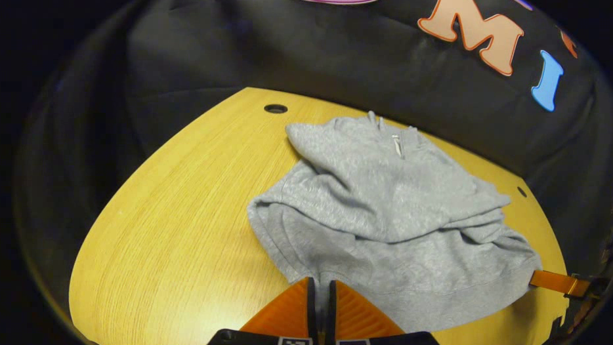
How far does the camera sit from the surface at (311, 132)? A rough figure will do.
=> It's 32 cm away.
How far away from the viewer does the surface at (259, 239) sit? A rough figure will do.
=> Roughly 20 cm from the viewpoint.
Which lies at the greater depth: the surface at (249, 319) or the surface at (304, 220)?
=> It would be the surface at (304, 220).
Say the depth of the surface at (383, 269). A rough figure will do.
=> Looks like 19 cm.
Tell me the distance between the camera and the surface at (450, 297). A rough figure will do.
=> The camera is 16 cm from the surface at (450, 297).
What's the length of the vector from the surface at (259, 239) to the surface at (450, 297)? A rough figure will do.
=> They're about 24 cm apart.
